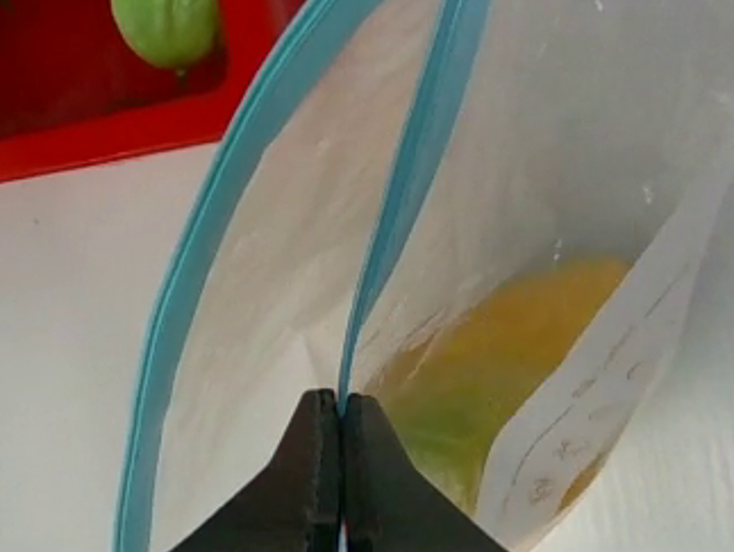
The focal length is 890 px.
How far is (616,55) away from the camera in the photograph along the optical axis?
0.943 feet

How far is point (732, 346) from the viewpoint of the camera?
0.28 meters

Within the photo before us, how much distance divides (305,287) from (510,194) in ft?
0.28

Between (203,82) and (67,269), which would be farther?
(67,269)

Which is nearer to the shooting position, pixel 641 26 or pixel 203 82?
pixel 641 26

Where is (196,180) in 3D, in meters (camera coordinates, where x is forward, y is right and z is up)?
(0.345, -0.066, 0.037)

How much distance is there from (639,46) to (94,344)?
24.4 centimetres

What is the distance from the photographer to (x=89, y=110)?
0.33 meters

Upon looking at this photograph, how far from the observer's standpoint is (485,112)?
30.2 cm

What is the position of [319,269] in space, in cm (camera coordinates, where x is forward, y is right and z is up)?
(33.4, -1.8, 0.2)

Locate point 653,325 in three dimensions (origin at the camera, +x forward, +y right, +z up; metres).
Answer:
(0.288, 0.092, -0.016)

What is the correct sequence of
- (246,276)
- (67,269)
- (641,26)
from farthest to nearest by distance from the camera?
(67,269), (246,276), (641,26)

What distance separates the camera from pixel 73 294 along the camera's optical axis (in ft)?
1.23

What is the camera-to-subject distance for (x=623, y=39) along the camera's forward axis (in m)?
0.29

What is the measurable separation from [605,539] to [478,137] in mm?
147

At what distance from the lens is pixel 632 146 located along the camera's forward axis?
0.953ft

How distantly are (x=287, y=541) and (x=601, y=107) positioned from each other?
0.24m

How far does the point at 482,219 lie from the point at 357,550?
9.02 inches

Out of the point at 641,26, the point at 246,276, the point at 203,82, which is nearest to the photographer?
the point at 641,26

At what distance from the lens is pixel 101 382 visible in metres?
0.38

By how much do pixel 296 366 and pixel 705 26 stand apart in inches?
7.34

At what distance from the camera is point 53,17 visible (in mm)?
338
